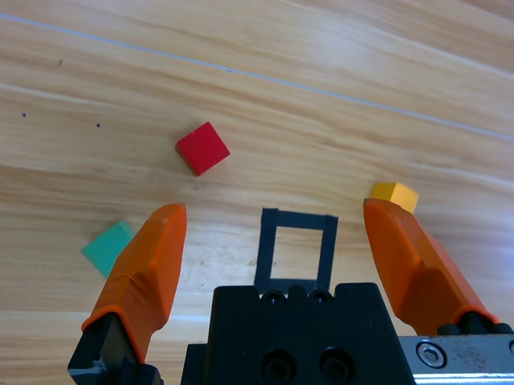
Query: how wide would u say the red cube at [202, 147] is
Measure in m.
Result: I'd say 0.043 m.
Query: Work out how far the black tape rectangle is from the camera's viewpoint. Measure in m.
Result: Depth: 0.389 m.
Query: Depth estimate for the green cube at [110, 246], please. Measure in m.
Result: It's 0.292 m away.
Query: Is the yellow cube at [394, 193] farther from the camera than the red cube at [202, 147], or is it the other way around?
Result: The yellow cube is more distant.
